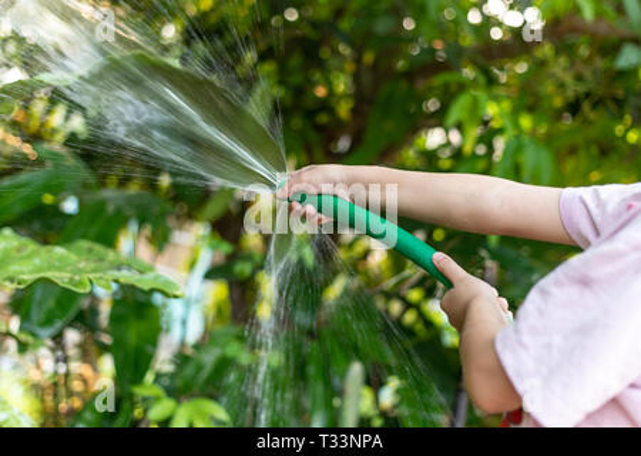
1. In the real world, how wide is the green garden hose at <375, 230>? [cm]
Close to 2.0 cm.
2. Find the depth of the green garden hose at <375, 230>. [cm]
It's 104.3 cm away.
